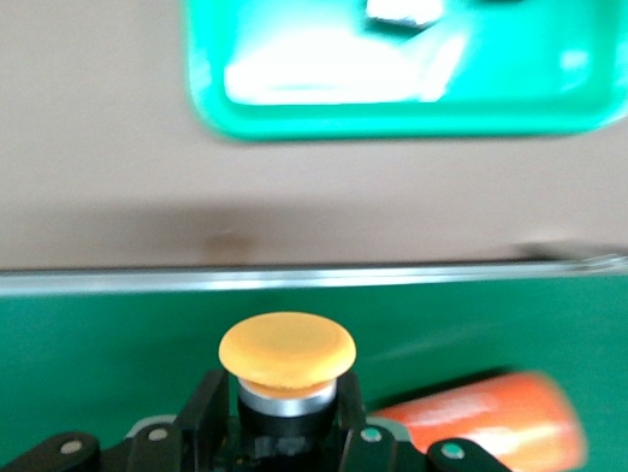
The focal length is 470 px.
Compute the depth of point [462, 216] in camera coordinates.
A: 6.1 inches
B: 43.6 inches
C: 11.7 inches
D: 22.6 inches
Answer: C
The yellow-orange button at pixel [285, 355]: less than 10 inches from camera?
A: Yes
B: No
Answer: A
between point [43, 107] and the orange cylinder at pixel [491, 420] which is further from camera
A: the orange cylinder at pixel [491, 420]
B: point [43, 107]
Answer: B
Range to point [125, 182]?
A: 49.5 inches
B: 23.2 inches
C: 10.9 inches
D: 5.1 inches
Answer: C
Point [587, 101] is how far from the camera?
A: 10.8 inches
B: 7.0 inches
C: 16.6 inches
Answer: A
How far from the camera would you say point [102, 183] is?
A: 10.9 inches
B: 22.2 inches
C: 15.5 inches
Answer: A
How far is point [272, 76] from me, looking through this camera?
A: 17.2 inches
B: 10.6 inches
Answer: B
